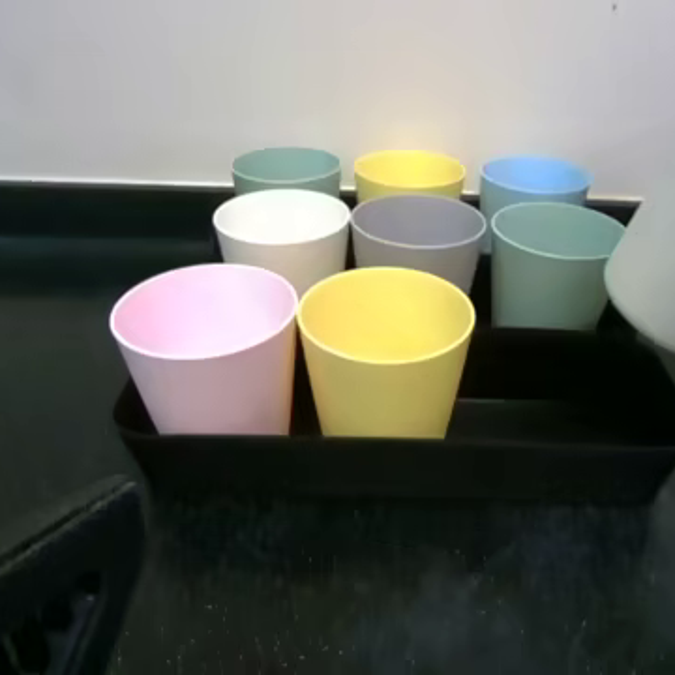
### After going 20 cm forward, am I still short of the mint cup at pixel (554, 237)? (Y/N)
Y

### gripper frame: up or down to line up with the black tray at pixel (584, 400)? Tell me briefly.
Move down.

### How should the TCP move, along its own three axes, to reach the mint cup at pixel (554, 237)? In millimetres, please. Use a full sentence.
It's 73 mm to the right, 34 mm down and 287 mm forward.

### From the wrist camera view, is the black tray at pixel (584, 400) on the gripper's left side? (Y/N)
N

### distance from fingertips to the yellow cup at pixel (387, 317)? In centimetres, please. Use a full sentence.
Measured from the fingertips, the yellow cup at pixel (387, 317) is 20.2 cm away.

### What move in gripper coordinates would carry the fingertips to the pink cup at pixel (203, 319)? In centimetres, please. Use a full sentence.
You'd move 10.6 cm to the left, 4.6 cm down and 18.5 cm forward.

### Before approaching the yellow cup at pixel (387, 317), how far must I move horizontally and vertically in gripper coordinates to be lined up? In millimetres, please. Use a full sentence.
The gripper should go 20 mm to the left and 48 mm down.

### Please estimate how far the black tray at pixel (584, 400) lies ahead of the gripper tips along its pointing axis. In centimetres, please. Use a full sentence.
Only counting the approach direction, the black tray at pixel (584, 400) is forward of the fingertip plane by 22.0 cm.

